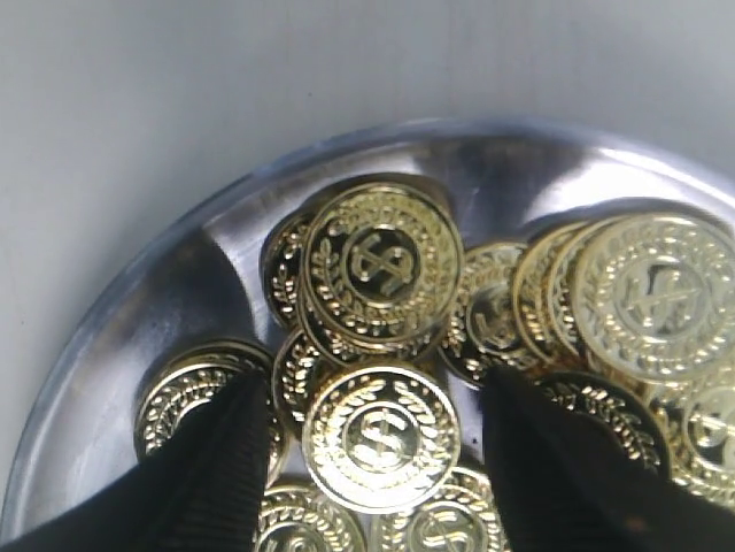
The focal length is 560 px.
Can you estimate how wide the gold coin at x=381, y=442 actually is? about 3 centimetres
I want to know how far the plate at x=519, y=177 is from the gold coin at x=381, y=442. about 6 centimetres
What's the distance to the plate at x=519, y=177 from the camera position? about 12 centimetres
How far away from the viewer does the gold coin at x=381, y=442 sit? about 12 centimetres
